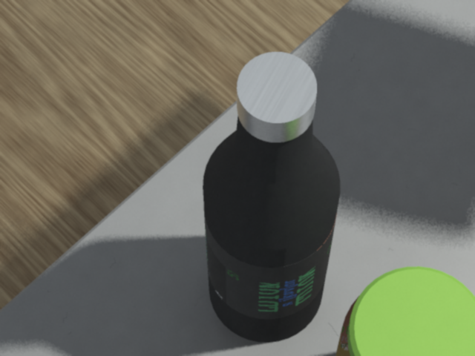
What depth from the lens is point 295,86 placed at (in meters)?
0.519

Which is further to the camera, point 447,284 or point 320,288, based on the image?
point 320,288

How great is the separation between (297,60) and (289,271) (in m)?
0.131

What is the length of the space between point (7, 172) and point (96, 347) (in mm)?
731

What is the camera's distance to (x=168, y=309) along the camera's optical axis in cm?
72.6

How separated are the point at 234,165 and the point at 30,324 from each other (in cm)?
20.4

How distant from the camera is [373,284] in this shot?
1.963ft

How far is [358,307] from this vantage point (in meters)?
0.594

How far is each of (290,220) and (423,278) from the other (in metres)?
0.066

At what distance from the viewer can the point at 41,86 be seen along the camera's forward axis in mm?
1464

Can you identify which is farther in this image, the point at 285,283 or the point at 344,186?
the point at 344,186

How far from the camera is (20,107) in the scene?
4.771ft

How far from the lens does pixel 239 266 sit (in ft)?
2.042

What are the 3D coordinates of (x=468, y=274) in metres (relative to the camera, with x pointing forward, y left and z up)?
(0.734, -0.122, -0.051)

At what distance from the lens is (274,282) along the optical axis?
0.632 metres

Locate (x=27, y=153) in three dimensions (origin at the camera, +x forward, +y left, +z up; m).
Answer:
(1.433, 0.216, 0.026)

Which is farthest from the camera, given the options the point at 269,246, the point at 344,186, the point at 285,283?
the point at 344,186

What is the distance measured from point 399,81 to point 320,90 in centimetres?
4.5

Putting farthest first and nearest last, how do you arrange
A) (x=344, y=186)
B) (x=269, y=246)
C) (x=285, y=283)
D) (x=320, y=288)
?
(x=344, y=186) > (x=320, y=288) > (x=285, y=283) > (x=269, y=246)

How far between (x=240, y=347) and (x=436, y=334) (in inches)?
6.10

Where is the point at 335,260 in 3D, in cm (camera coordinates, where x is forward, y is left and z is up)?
(73.7, -5.2, -4.4)

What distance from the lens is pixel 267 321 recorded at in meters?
0.686
